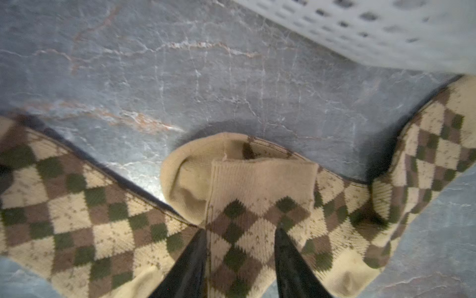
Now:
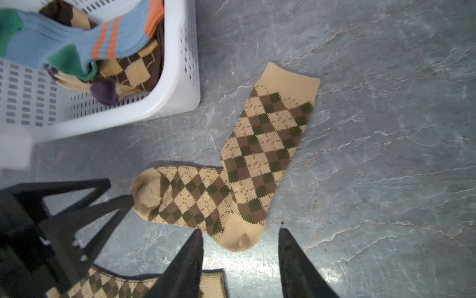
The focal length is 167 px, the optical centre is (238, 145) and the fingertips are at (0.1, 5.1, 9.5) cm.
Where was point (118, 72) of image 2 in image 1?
out of view
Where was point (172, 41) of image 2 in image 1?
out of view
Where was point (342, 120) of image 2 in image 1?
out of view
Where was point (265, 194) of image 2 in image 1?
[396, 237]
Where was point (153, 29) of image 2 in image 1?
out of view
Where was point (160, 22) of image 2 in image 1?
out of view
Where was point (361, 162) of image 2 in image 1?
[465, 225]
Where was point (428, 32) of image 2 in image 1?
out of view
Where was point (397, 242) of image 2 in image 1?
[444, 290]
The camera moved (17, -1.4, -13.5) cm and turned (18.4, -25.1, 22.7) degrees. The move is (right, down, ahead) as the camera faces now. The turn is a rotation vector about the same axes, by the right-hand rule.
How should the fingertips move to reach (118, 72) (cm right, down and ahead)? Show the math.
Match in image 1: out of view, so can't triangulate
Depth ≈ 23.1 cm
Right of the camera ≈ -16.7 cm
Down from the camera ≈ -9.3 cm
From the fingertips = (right, down, depth) − fingertips = (-16.7, -9.3, 23.1) − (0.1, 5.1, 9.5) = (-16.8, -14.4, 13.6) cm
Is that point where the fingertips would close? no
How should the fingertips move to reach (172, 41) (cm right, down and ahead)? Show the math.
Match in image 1: out of view, so can't triangulate
Depth ≈ 12.7 cm
Right of the camera ≈ -5.1 cm
Down from the camera ≈ -7.4 cm
From the fingertips = (right, down, depth) − fingertips = (-5.1, -7.4, 12.7) − (0.1, 5.1, 9.5) = (-5.2, -12.5, 3.2) cm
Is that point where the fingertips would close? no
